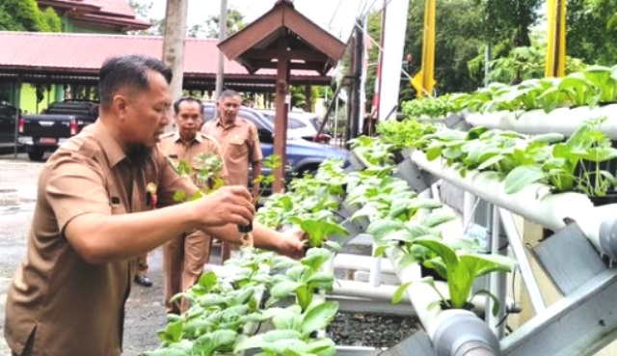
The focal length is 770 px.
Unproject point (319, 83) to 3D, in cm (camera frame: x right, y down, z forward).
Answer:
(26, -221, 1794)

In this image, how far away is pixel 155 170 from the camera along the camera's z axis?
8.89 feet

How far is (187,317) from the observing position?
7.41 feet

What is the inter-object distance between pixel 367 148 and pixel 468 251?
109 inches

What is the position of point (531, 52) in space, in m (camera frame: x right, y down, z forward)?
(2.57, -1.44, 8.84)

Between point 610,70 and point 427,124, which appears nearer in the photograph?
point 610,70

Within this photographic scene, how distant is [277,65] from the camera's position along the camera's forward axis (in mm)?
8531

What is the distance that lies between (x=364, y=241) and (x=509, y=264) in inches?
125

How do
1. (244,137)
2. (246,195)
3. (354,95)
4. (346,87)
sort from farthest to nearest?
(346,87), (354,95), (244,137), (246,195)

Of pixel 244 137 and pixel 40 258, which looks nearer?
pixel 40 258

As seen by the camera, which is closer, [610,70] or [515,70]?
[610,70]

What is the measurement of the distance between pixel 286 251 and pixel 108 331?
657mm

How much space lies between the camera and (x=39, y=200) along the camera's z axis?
227 cm

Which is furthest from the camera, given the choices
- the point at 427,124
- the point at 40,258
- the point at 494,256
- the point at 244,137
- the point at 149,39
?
the point at 149,39

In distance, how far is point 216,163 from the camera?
283 cm

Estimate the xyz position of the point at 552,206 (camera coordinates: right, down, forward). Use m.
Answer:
(0.45, 0.05, 1.41)

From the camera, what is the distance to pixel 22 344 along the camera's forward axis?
236 cm

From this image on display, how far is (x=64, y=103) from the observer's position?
20.2 metres

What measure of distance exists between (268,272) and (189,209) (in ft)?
2.08

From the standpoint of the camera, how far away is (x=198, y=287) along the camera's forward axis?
248cm

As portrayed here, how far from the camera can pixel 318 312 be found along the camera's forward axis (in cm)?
183

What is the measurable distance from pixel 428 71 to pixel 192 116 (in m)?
8.12

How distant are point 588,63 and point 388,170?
23.7 ft
